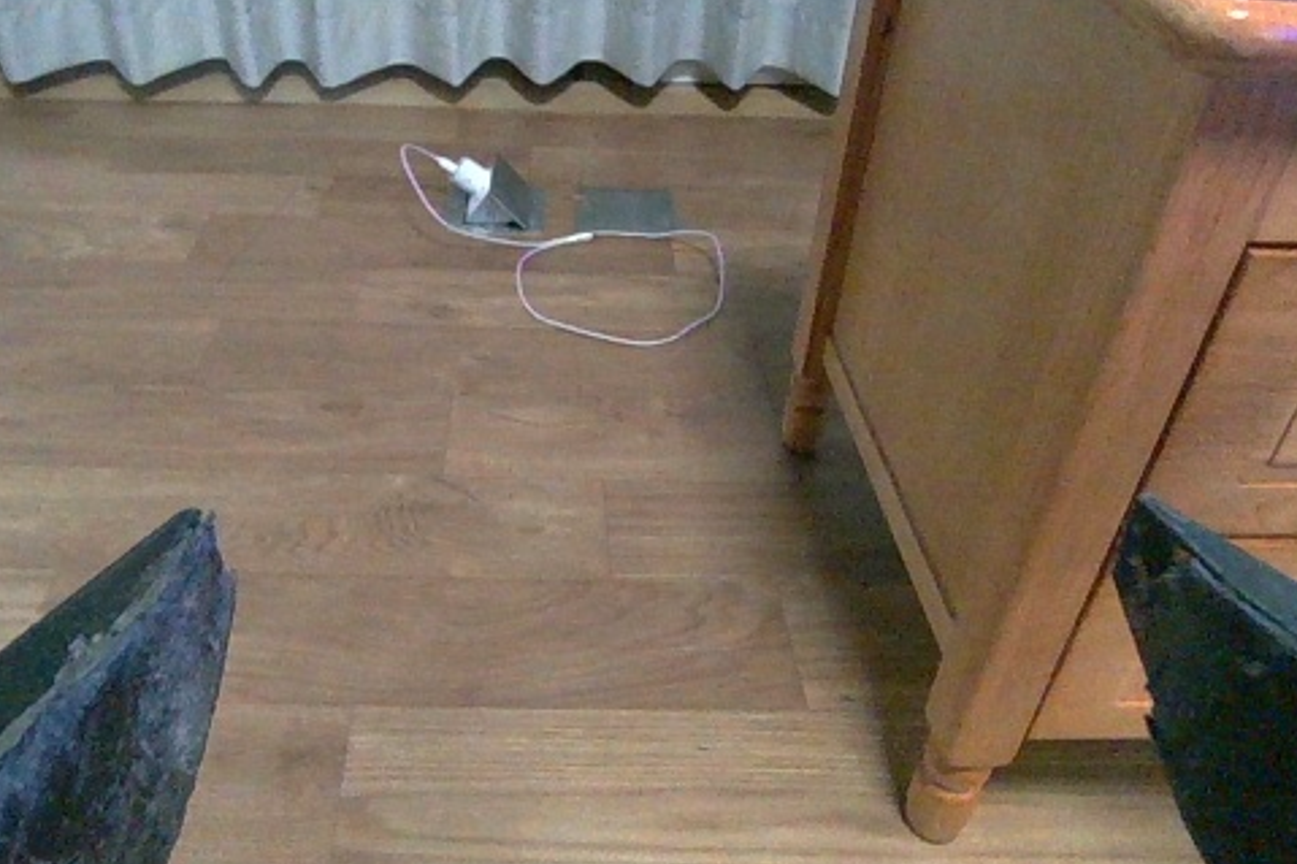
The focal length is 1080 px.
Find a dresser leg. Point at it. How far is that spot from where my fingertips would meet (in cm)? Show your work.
Where the fingertips would meet: at (664, 531), depth ≈ 10.2 cm
Dresser leg: at (943, 792), depth ≈ 61.8 cm
Ahead = object depth − fingertip depth = 61.8 − 10.2 = 51.6 cm
Right of the fingertips ≈ 21.4 cm
Down from the fingertips ≈ 24.5 cm
Straight-line distance = √(ahead² + right² + down²) = √(51.6² + 21.4² + 24.5²) = 61.0 cm
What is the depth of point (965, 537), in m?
0.59
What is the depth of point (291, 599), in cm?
80.7
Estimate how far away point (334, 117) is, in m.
1.56
